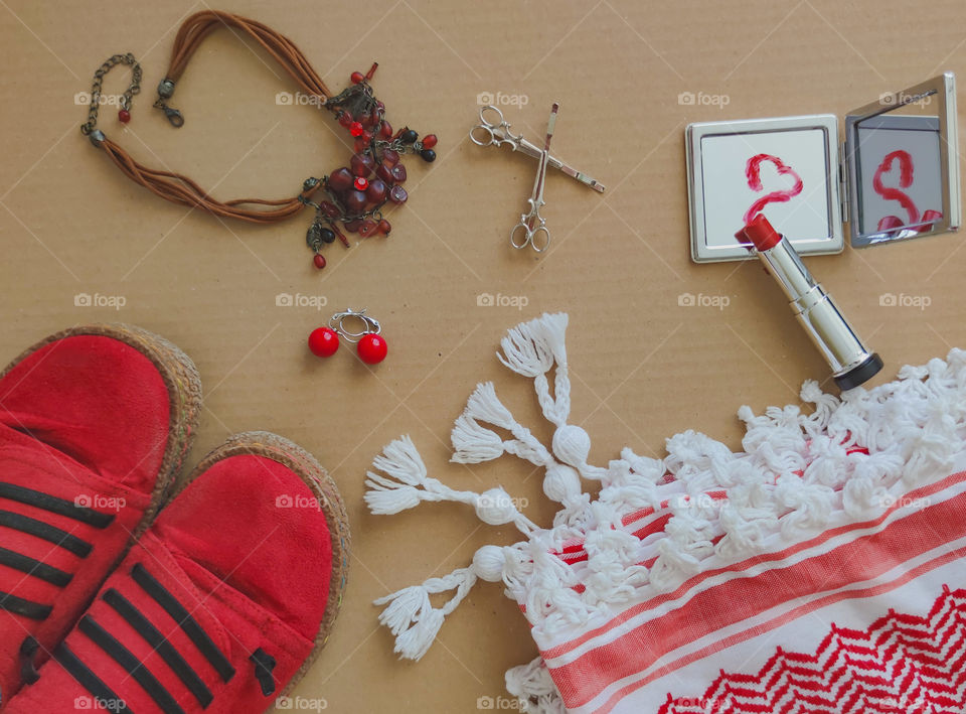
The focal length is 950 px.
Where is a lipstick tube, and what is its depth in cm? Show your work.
Pixel: (812, 306)
Edge pixels: (752, 220), (864, 381)
Span in pixels = √((864 - 752)² + (381 - 220)²) = 196 px
Real span ≈ 8.1 cm
Depth = focal length · real span / span in pixels = 950 · 8.1 / 196 = 39.3 cm
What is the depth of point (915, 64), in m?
0.420
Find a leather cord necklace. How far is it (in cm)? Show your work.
Pixel: (322, 194)
Edge pixels: (96, 80), (404, 179)
Span in pixels = √((404 - 96)² + (179 - 80)²) = 324 px
Real span ≈ 14.2 cm
Depth = focal length · real span / span in pixels = 950 · 14.2 / 324 = 41.6 cm
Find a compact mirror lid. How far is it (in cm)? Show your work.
Pixel: (905, 165)
Edge pixels: (887, 242), (923, 83)
Span in pixels = √((923 - 887)² + (242 - 83)²) = 163 px
Real span ≈ 6.7 cm
Depth = focal length · real span / span in pixels = 950 · 6.7 / 163 = 39.0 cm
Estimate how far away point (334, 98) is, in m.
0.413
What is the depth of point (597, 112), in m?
0.422
